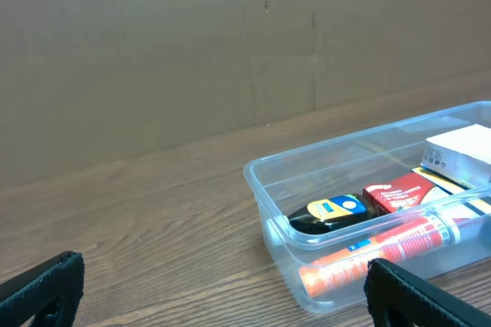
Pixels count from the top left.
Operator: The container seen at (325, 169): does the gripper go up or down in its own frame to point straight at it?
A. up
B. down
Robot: B
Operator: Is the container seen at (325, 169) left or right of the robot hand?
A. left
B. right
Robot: B
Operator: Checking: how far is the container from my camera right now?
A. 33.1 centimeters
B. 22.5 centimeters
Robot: A
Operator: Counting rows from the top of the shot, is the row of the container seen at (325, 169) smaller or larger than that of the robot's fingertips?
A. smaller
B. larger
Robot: A
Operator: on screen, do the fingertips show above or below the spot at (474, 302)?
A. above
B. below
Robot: A
